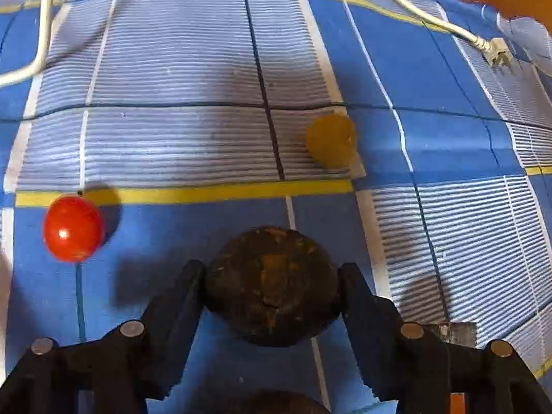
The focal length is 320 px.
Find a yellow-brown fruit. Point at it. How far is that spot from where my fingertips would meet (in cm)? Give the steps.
Where the fingertips would meet: pixel (270, 268), depth ≈ 13.1 cm
Yellow-brown fruit: pixel (331, 139), depth ≈ 14.4 cm
Ahead = object depth - fingertip depth = 14.4 - 13.1 = 1.3 cm
Right of the fingertips ≈ 2.8 cm
Down from the fingertips ≈ -5.6 cm
Distance = √(ahead² + right² + down²) = √(1.3² + 2.8² + (-5.6)²) = 6.4 cm
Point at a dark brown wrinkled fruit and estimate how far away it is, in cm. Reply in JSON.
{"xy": [271, 285], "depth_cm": 10.0}
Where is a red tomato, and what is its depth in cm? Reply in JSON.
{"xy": [74, 228], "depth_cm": 9.7}
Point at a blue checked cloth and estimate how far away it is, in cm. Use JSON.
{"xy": [191, 58], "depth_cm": 16.3}
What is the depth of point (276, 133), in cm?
15.7
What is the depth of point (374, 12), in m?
0.22
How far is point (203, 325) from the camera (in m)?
0.12
